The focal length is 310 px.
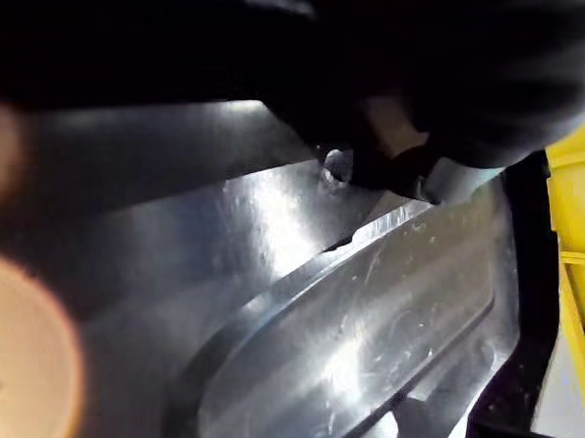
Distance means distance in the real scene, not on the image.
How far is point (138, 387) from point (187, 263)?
0.026 metres

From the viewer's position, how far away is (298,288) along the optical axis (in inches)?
3.17

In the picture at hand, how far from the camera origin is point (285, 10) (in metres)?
0.068

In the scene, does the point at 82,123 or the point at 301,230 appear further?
the point at 301,230

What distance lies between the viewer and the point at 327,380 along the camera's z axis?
9.1 cm

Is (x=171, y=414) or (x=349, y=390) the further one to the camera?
(x=349, y=390)

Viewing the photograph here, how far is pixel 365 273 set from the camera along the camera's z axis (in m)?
0.099

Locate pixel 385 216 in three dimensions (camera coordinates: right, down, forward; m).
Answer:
(0.031, -0.001, 0.102)

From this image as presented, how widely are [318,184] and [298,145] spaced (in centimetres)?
1.2

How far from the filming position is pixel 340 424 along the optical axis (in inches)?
3.66

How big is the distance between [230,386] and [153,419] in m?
0.017

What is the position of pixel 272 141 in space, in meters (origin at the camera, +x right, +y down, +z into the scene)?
(-0.005, -0.019, 0.078)

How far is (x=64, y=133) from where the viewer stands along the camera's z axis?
0.182ft

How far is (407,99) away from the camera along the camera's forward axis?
0.223 feet

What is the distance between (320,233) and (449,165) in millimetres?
36

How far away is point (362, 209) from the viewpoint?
95 millimetres

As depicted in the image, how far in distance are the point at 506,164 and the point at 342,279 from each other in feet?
0.168

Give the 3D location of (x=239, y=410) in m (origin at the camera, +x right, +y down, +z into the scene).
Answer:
(-0.013, 0.047, 0.074)

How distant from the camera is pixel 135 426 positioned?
0.198ft
